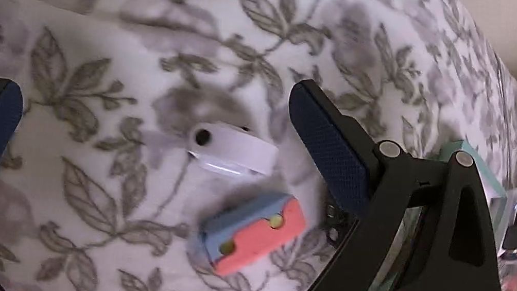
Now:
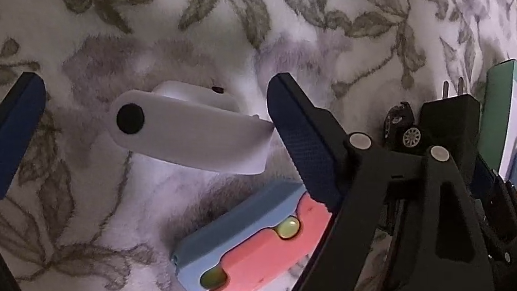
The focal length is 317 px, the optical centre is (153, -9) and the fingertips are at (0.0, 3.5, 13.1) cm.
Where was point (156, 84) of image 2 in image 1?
[212, 121]
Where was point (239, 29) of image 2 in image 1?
[264, 94]
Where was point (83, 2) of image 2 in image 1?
[172, 65]
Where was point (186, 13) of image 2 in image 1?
[234, 81]
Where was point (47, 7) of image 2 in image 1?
[147, 64]
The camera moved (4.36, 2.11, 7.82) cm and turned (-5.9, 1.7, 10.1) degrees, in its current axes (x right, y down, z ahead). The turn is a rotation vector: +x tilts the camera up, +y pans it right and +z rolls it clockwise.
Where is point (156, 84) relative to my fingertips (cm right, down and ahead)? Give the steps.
In image 1: (212, 121)
Lens distortion: too large to triangulate
Depth by eye ~ 13.0 cm
Right of the camera = (x - centre x) * depth / focal length = (156 - 153) * 13.0 / 317 = 0.1 cm
Down from the camera = (y - centre y) * depth / focal length = (84 - (-9)) * 13.0 / 317 = 3.8 cm
Offset = (right, down, depth) - fingertips = (0.1, 3.8, 13.0) - (0.0, 3.5, 13.1) = (0.1, 0.3, -0.1) cm
Would the fingertips close on that exact spot? yes
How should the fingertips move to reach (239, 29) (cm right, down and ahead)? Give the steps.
In image 1: (264, 94)
Lens distortion: too large to triangulate
Depth by eye ~ 14.0 cm
Right of the camera = (x - centre x) * depth / focal length = (239 - 153) * 14.0 / 317 = 3.8 cm
Down from the camera = (y - centre y) * depth / focal length = (29 - (-9)) * 14.0 / 317 = 1.7 cm
Offset = (right, down, depth) - fingertips = (3.8, 1.7, 14.0) - (0.0, 3.5, 13.1) = (3.8, -1.8, 0.9) cm
Would the fingertips close on that exact spot? maybe
